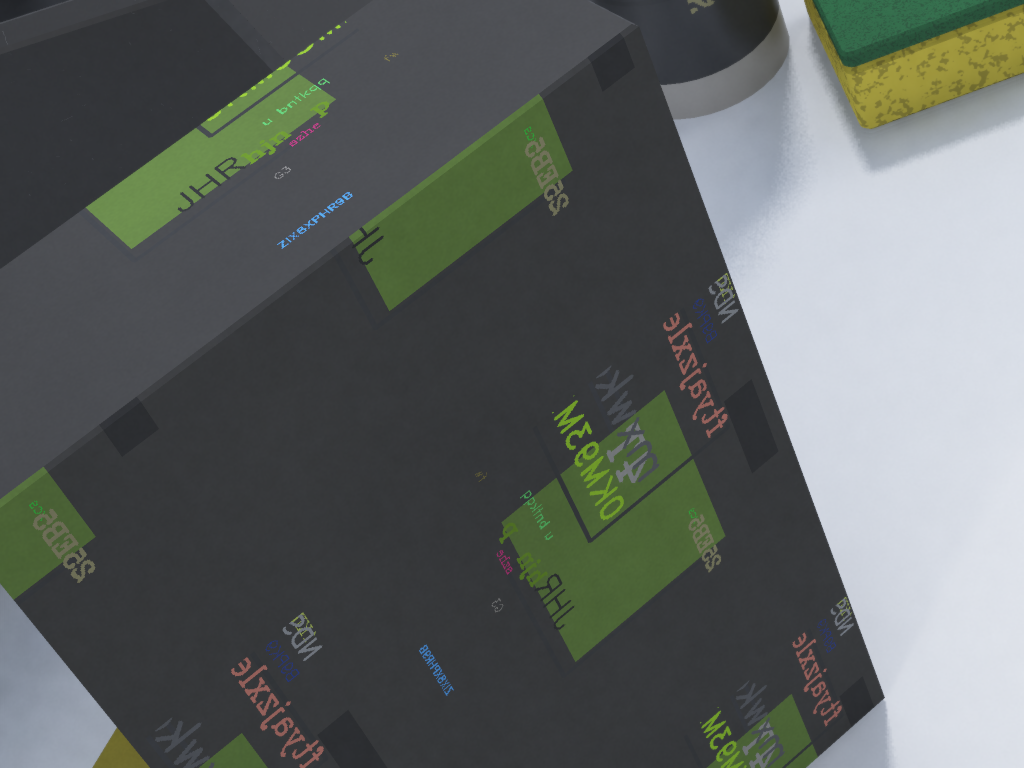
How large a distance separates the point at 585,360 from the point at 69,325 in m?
0.097

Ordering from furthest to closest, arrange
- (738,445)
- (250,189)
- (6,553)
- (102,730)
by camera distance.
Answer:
1. (102,730)
2. (738,445)
3. (250,189)
4. (6,553)

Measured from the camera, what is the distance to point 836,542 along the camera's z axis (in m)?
0.542

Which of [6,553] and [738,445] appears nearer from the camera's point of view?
[6,553]

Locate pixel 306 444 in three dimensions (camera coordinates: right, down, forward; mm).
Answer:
(-36, 11, 364)

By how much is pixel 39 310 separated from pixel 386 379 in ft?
0.204

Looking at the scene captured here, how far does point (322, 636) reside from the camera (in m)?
0.387

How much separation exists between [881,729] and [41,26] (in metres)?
0.257

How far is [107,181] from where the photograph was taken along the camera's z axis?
1.810 ft

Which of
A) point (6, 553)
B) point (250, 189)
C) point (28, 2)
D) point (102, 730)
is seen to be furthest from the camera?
point (28, 2)

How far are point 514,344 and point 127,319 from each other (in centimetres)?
7.1

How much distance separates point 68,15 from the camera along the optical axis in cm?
47.5

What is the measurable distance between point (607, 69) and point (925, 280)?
0.254 metres

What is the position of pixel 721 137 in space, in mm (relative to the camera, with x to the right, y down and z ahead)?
(68, -80, 671)

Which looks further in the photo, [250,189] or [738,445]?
[738,445]

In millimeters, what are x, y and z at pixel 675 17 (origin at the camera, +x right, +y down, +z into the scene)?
(51, -115, 654)

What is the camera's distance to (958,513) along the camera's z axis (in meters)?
0.535

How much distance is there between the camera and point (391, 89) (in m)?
0.376

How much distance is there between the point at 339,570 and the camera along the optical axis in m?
0.382

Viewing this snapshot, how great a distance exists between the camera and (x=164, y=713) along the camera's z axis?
1.224 ft

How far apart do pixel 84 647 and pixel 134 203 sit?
8.1 cm

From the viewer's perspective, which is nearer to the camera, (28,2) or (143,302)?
(143,302)

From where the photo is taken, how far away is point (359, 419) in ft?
1.209
